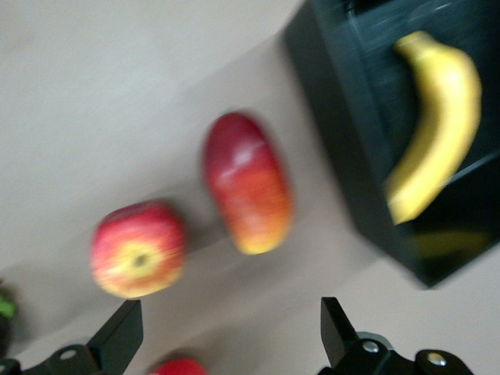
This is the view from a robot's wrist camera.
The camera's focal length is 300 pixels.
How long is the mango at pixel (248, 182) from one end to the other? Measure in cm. 11.5 centimetres.
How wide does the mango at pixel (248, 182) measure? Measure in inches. 2.3 inches.
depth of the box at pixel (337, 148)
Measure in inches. 10.3 inches.
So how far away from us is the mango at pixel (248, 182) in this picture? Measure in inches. 8.9 inches.
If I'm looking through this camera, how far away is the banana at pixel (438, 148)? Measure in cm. 29.2 centimetres.
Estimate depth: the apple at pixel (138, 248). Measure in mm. 208 millimetres.
